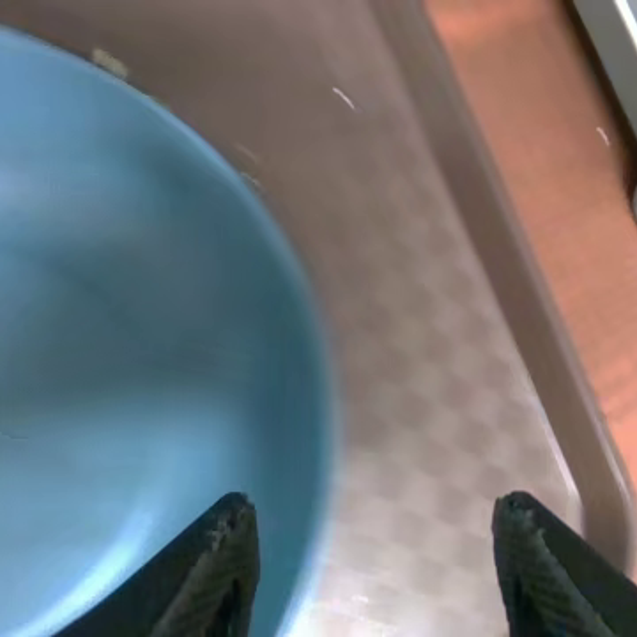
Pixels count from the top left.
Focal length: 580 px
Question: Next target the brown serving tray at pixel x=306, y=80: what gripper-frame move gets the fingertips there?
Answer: Left: 2.4 cm / up: 5.8 cm / forward: 16.1 cm.

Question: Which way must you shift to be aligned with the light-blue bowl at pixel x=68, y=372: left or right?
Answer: Left.

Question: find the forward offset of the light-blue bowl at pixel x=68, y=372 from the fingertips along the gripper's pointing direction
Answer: 7.5 cm.

